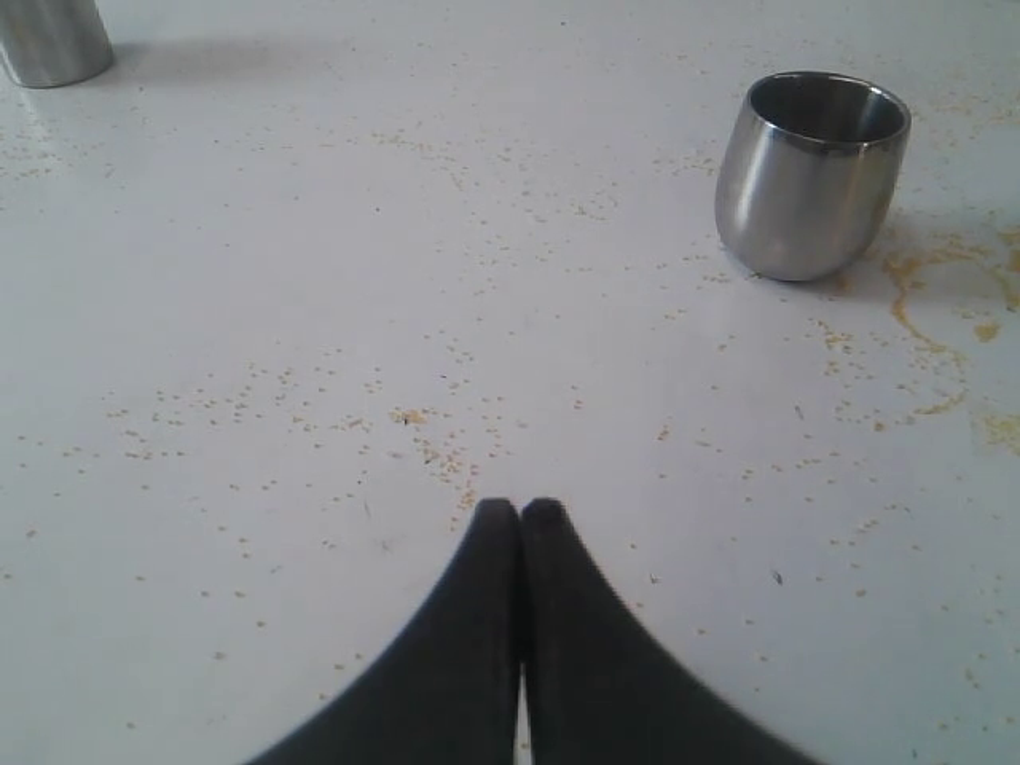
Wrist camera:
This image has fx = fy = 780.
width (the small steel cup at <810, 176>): 72 mm
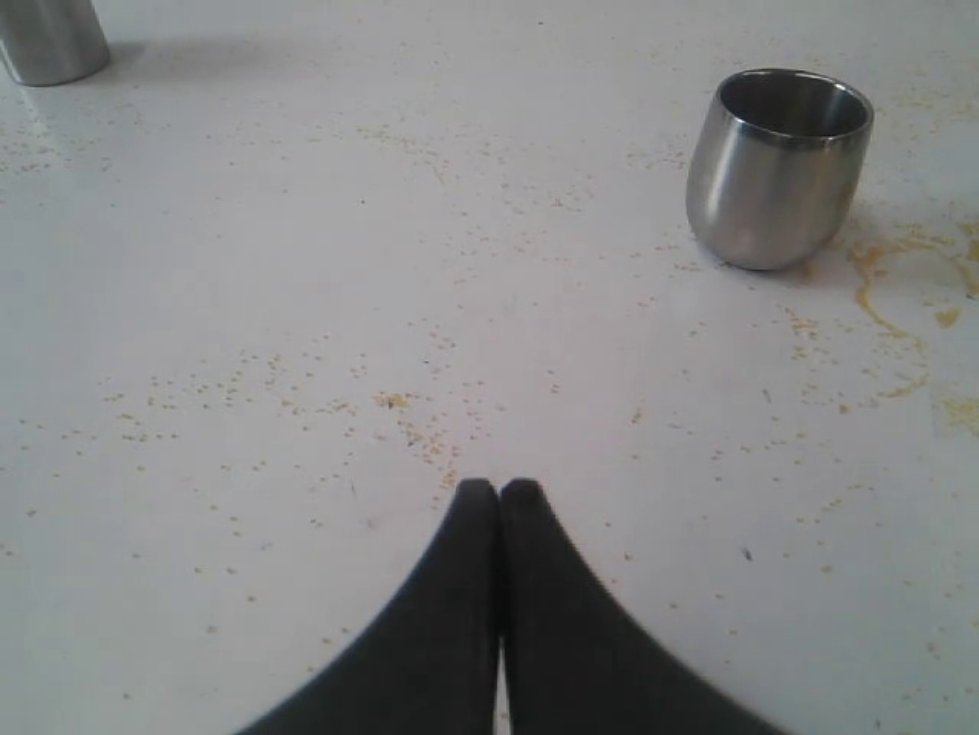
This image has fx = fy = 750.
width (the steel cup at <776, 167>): 72 mm
